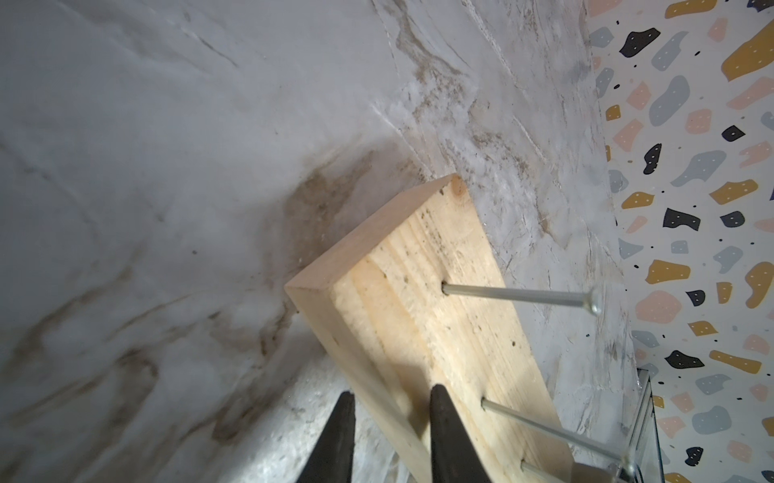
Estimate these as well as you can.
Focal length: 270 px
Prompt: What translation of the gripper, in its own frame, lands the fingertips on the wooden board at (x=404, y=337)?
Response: 0.7 cm to the right, 2.3 cm up and 0.6 cm forward.

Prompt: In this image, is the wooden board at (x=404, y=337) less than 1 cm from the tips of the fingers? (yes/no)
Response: No.

